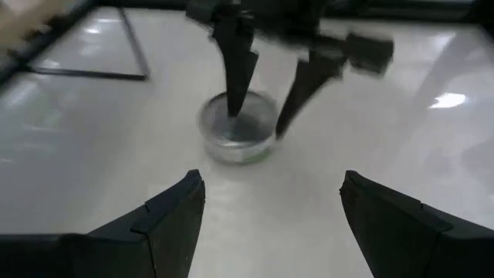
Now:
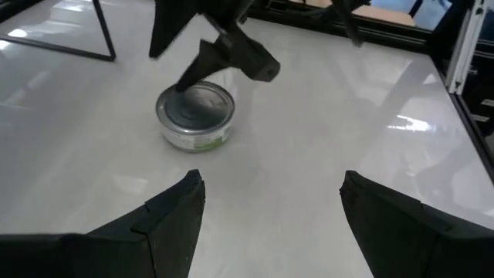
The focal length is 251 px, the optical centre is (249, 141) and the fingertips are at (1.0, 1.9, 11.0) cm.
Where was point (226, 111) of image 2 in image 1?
[273, 121]
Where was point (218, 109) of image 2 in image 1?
[266, 119]
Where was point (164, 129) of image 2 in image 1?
[208, 143]
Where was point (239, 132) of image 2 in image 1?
[286, 139]
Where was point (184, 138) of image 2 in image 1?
[231, 152]
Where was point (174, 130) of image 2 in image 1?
[220, 144]
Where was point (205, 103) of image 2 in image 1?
[252, 115]
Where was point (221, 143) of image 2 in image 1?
[269, 153]
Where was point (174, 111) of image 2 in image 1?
[217, 124]
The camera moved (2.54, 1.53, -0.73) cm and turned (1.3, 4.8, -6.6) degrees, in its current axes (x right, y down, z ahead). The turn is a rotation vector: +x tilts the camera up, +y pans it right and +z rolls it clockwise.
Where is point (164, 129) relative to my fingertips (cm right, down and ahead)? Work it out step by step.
Same point in image 1: (208, 143)
Lens distortion: small
Without the rotation = (208, 143) rotated by (-1.3, -4.8, 6.6) degrees = (186, 143)
Shift in x = 186 - 164 = 22 px
Pixels from centre = 186 - 249 = -63 px
Depth = (focal length * move right - pixels from centre * move ahead) / shift = (251 * 2.54 - (-63) * (-0.73)) / 22 = (637.54 - 45.99) / 22 = 591.55 / 22 = 26.9 cm
Right of the camera = (x - centre x) * depth / focal length = (164 - 249) * 26.9 / 251 = -9.1 cm
Down from the camera = (y - centre y) * depth / focal length = (129 - 141) * 26.9 / 251 = -1.3 cm
From the fingertips = (right, down, depth) - fingertips = (-9.1, -1.3, 26.9) - (1.0, 1.9, 11.0) = (-10.1, -3.2, 15.9) cm
If I closed now, would that point be between the fingertips? no
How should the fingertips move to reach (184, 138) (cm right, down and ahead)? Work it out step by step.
Same point in image 1: (231, 152)
Lens distortion: small
Without the rotation = (231, 152) rotated by (-1.3, -4.8, 6.6) degrees = (208, 154)
Shift in x = 208 - 184 = 24 px
Pixels from centre = 208 - 249 = -41 px
Depth = (focal length * move right - pixels from centre * move ahead) / shift = (251 * 2.54 - (-41) * (-0.73)) / 24 = (637.54 - 29.93) / 24 = 607.61 / 24 = 25.3 cm
Right of the camera = (x - centre x) * depth / focal length = (184 - 249) * 25.3 / 251 = -6.6 cm
Down from the camera = (y - centre y) * depth / focal length = (138 - 141) * 25.3 / 251 = -0.3 cm
From the fingertips = (right, down, depth) - fingertips = (-6.6, -0.3, 25.3) - (1.0, 1.9, 11.0) = (-7.6, -2.2, 14.3) cm
If I closed now, would that point be between the fingertips? no
